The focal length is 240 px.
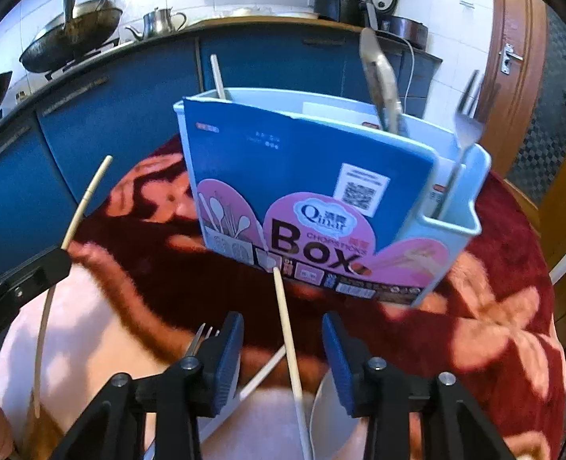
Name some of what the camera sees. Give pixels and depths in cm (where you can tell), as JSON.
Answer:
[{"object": "fleece-covered counter", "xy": [519, 298]}, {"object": "fork", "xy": [465, 135], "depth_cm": 11.8}, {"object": "utensil box", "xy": [309, 187], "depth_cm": 10.9}]

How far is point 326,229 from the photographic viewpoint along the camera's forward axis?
12.3cm

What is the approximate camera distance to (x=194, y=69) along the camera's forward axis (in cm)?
43.5

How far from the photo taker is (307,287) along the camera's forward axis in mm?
164

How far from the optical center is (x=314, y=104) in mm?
149

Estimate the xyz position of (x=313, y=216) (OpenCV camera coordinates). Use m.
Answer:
(0.015, -0.007, 0.120)

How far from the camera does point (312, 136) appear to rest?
3.60 inches

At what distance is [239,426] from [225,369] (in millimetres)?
60

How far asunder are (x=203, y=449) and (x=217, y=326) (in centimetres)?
8.0

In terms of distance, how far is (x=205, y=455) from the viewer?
8.4 cm

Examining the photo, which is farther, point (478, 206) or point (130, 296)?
point (478, 206)

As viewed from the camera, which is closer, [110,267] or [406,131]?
[406,131]

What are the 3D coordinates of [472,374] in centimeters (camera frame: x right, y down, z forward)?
(13.4, 9.6, 10.7)

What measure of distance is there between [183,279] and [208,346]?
3.64 inches

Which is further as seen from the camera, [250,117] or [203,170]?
[203,170]

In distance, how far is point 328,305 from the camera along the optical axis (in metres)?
0.15

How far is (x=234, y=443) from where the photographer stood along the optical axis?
0.299 feet

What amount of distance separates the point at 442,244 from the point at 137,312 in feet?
0.66
